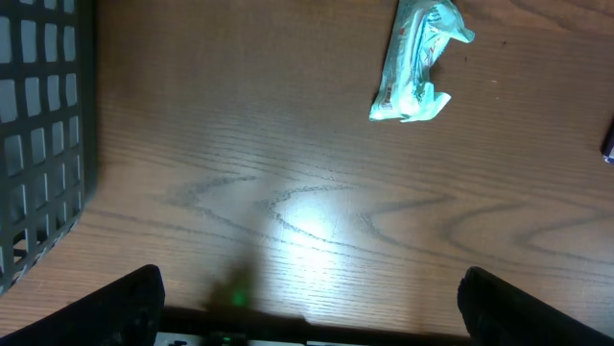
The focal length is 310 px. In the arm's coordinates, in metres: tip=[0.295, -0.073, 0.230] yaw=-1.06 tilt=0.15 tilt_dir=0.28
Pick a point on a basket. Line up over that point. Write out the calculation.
Basket: at (38, 125)
Going straight down, the gripper lands at: (301, 135)
Error right in the picture ≈ -0.192 m
Error up in the picture ≈ 0.025 m
Picture right, in the arm's axes = (cos(yaw), sin(yaw)) = (cos(-1.06), sin(-1.06)) = (0.489, -0.872)
Picture up, in the arm's axes = (-sin(yaw), cos(yaw)) = (0.872, 0.489)
Move = error right · picture right + error up · picture up = -0.192 · (0.489, -0.872) + 0.025 · (0.872, 0.489) = (-0.072, 0.180) m
Target = tip + move = (0.295, -0.073) + (-0.072, 0.180) = (0.223, 0.107) m
Distance to move = √((-0.072)² + 0.180²) = 0.194 m
Lined up already (within 0.02 m)? 0.194 ≥ 0.02, so no
